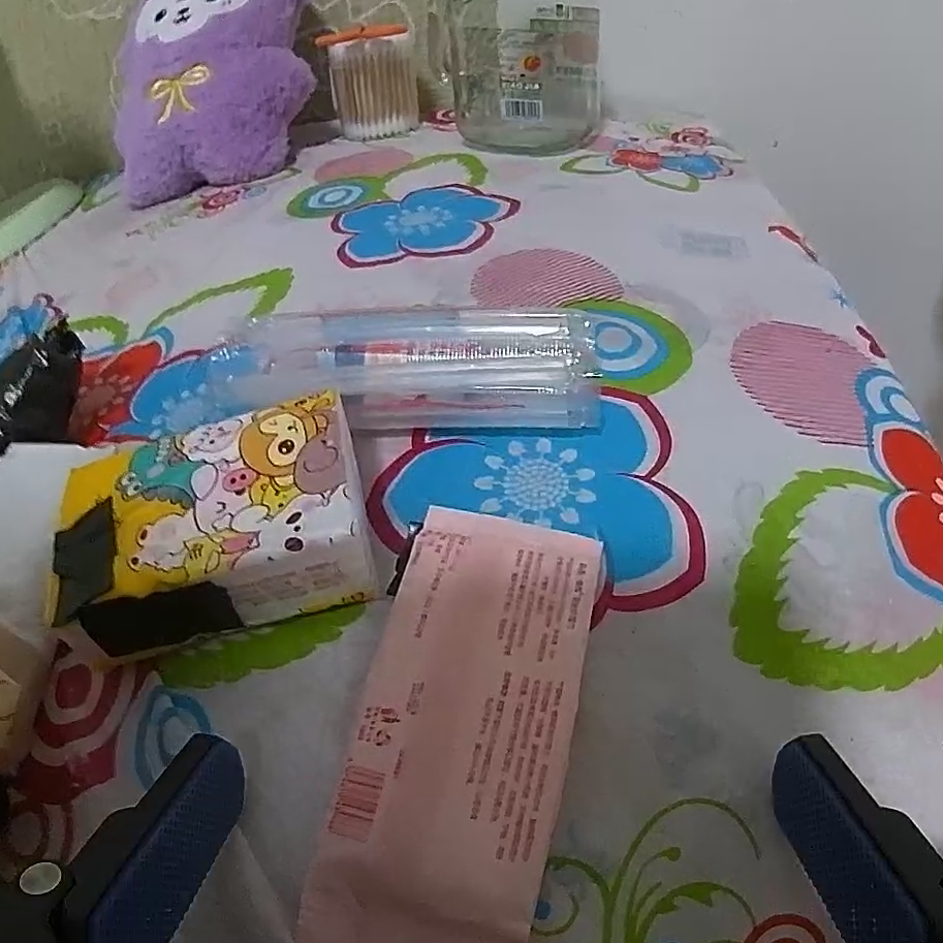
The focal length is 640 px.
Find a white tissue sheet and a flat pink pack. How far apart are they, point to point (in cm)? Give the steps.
White tissue sheet: pixel (14, 534), depth ≈ 12.6 cm
Flat pink pack: pixel (470, 752), depth ≈ 10.7 cm
Difference in the image plane ≈ 12.5 cm
Depth difference = 12.6 - 10.7 = 1.9 cm
Straight-line distance = √(difference in the image plane² + depth difference²) = √(12.5² + 1.9²) = 12.6 cm
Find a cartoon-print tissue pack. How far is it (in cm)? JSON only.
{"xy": [233, 512], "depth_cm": 12.1}
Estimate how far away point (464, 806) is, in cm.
10.2
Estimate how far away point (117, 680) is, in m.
0.125
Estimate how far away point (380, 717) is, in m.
0.111
